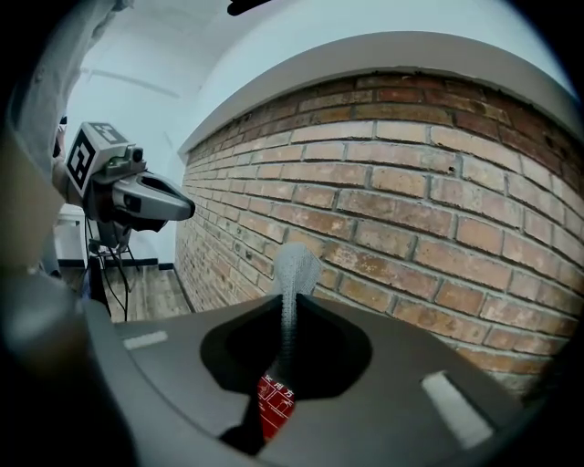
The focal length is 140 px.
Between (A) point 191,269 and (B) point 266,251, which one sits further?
(A) point 191,269

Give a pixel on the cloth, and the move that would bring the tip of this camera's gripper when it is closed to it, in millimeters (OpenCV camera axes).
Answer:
(294, 269), offset (8, -20, 1)

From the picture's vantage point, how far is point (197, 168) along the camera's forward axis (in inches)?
37.59

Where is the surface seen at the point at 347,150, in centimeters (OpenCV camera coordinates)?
(12.6, -18.2, 28.3)

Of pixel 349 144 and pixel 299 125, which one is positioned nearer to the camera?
pixel 349 144

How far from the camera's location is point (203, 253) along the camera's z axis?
74.6 centimetres

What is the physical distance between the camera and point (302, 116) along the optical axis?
1.179 ft

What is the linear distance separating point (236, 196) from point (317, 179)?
1.178 feet

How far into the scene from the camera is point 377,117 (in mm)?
237

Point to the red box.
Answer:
(275, 404)

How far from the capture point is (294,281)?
4.01 inches

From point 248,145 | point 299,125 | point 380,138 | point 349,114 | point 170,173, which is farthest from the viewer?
point 170,173

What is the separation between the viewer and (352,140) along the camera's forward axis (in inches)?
10.81

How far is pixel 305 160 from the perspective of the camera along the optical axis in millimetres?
351

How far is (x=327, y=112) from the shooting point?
31.1 cm

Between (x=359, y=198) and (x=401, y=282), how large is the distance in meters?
0.187

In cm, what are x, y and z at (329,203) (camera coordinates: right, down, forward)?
(8.4, -5.8, 30.6)

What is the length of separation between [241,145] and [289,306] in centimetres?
67.7

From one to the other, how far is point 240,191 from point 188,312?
1.212m
